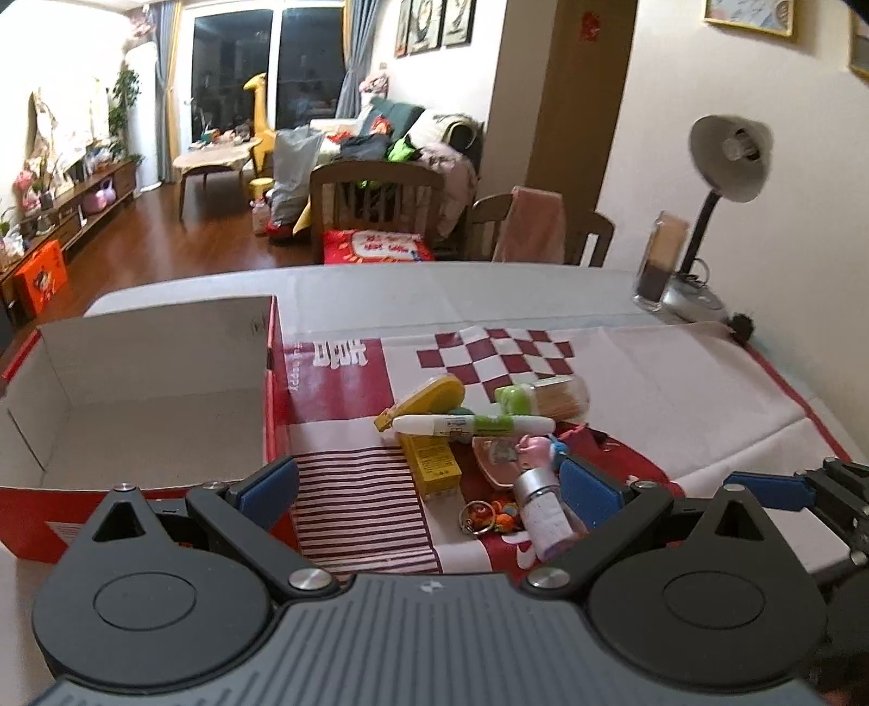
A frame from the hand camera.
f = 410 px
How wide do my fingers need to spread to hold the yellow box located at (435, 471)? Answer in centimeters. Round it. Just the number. 4
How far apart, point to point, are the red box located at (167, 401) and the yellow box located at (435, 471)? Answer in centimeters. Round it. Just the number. 29
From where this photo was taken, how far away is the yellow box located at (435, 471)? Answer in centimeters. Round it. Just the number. 31
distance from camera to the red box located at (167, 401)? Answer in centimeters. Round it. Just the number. 36
